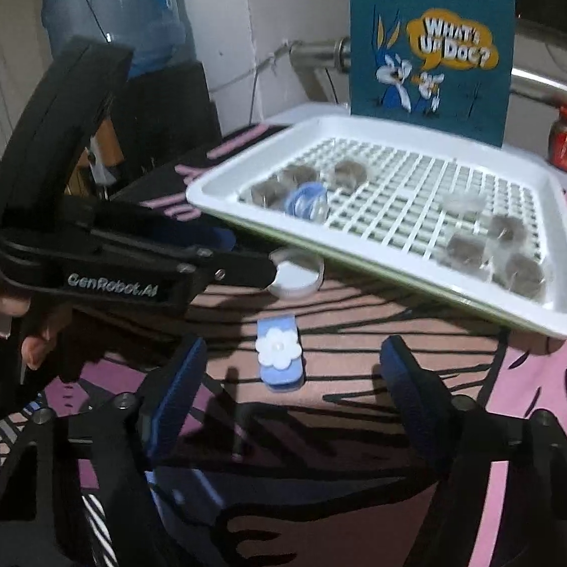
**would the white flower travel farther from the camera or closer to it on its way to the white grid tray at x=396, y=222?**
farther

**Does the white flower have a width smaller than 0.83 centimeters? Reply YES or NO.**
NO

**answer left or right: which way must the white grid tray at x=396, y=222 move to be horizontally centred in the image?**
left

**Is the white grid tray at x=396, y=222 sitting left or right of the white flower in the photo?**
right

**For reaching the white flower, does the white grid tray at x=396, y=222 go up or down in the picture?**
down

